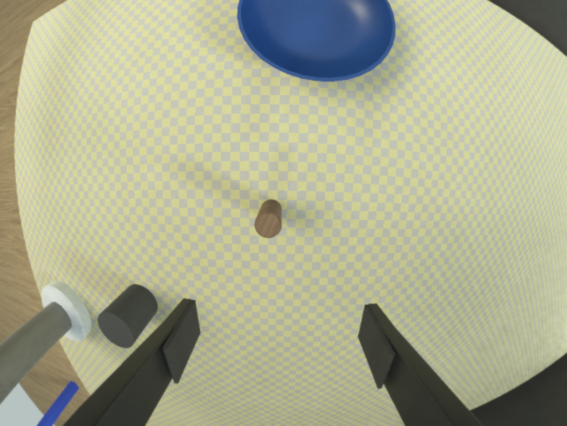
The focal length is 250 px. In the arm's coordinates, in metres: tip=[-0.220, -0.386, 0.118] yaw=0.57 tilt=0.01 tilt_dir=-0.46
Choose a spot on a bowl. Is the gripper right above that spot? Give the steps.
Bowl: at (319, 35)
Where the gripper would land: (280, 245)
Error right in the image: about 0.029 m
Error up in the image: about 0.187 m
Image right, in the arm's axes = (cos(yaw), sin(yaw)) = (cos(0.57), sin(0.57)) = (0.842, 0.540)
Image up, in the arm's axes = (-sin(yaw), cos(yaw)) = (-0.540, 0.842)
Move = error right * image right + error up * image up = 0.029 * (0.842, 0.540) + 0.187 * (-0.540, 0.842) = (-0.077, 0.173) m
New position = tip + move = (-0.220, -0.386) + (-0.077, 0.173) = (-0.297, -0.213) m
Distance to move = sqrt((-0.077)^2 + 0.173^2) = 0.189 m
Lined up (within 0.02 m)? 0.189 >= 0.02, so no
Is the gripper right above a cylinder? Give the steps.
Cylinder: at (268, 219)
Where the gripper would land: (280, 245)
Error right in the image: about -0.008 m
Error up in the image: about 0.037 m
Image right, in the arm's axes = (cos(yaw), sin(yaw)) = (cos(0.57), sin(0.57)) = (0.842, 0.540)
Image up, in the arm's axes = (-sin(yaw), cos(yaw)) = (-0.540, 0.842)
Move = error right * image right + error up * image up = -0.008 * (0.842, 0.540) + 0.037 * (-0.540, 0.842) = (-0.027, 0.027) m
New position = tip + move = (-0.220, -0.386) + (-0.027, 0.027) = (-0.247, -0.359) m
Distance to move = sqrt((-0.027)^2 + 0.027^2) = 0.038 m
Lined up (within 0.02 m)? 0.038 >= 0.02, so no
